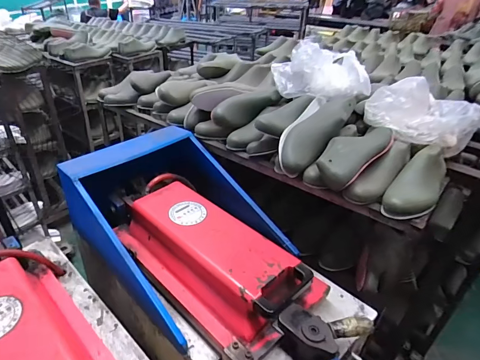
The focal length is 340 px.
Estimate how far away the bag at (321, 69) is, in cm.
96.2
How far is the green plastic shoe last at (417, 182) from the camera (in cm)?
76.1
